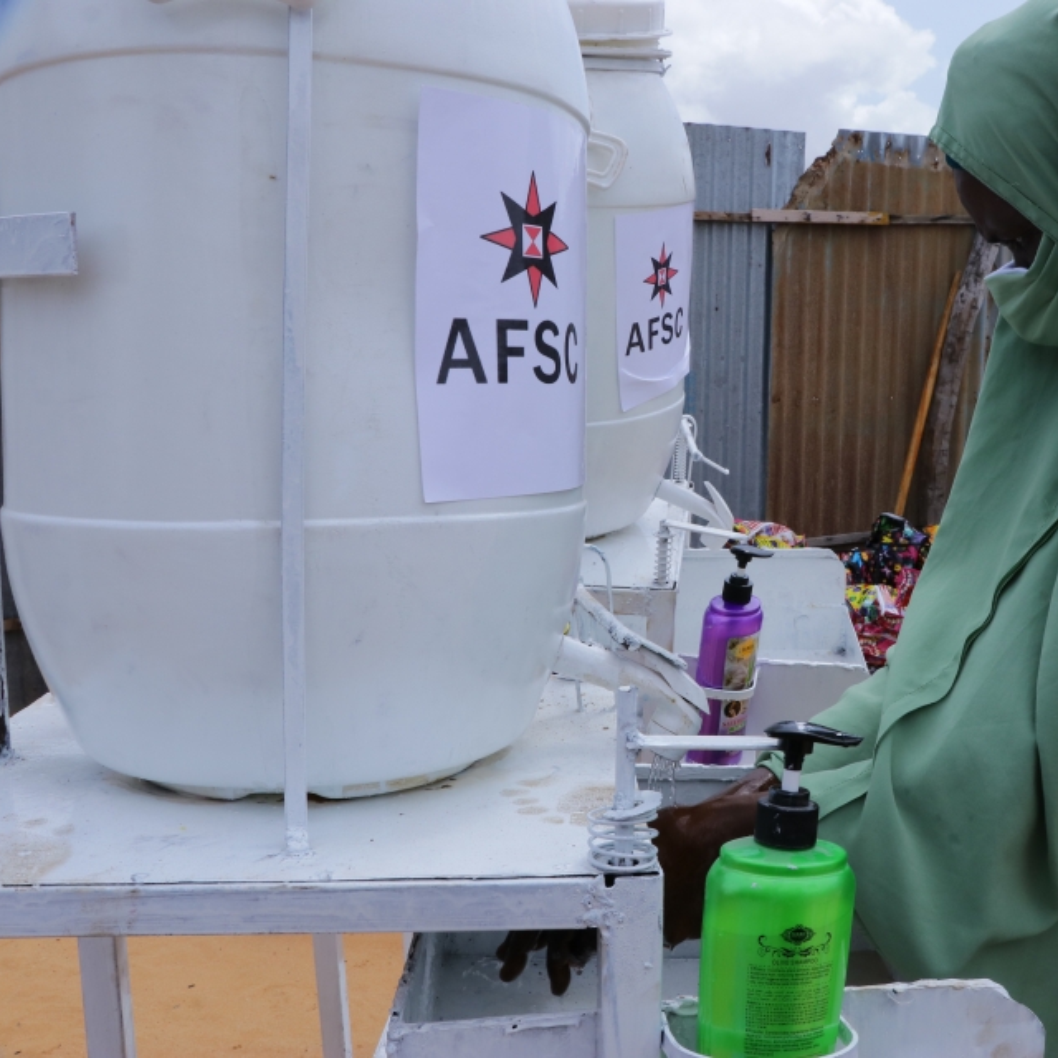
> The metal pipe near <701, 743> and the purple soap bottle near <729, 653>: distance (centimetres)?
63.0 cm
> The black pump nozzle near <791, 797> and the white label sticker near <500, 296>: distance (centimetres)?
41.4 cm
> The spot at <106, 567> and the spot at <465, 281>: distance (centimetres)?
32.0 cm
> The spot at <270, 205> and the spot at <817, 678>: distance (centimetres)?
105.3 cm
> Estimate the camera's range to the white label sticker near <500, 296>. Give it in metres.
1.235 m
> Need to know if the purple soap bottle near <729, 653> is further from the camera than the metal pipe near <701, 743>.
yes
